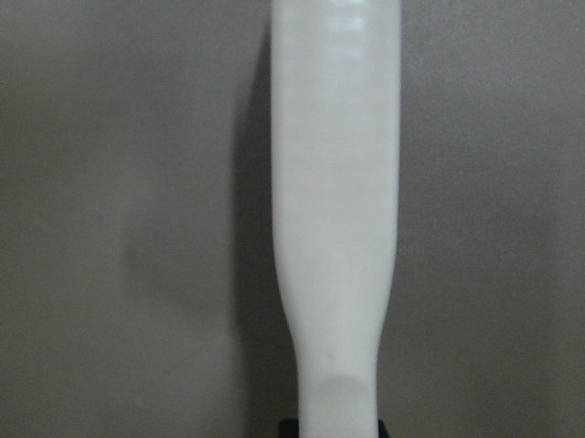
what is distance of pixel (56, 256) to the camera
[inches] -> 8.5 inches
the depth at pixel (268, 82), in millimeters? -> 207 millimeters
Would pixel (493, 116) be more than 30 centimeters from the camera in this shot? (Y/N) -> N
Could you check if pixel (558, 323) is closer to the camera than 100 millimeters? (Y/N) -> N
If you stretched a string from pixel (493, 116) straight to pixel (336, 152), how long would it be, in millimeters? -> 119 millimeters
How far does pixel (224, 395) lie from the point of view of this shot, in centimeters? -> 21.0 centimeters
